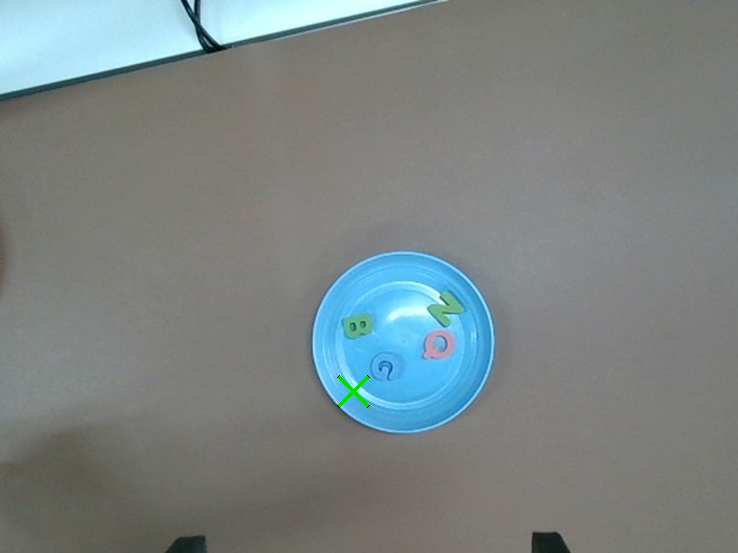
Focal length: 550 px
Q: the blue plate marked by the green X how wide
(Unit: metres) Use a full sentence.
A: The estimated width of the blue plate marked by the green X is 0.200 m.
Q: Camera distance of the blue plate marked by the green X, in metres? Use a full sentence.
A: The camera's distance to the blue plate marked by the green X comes out to 0.614 m.
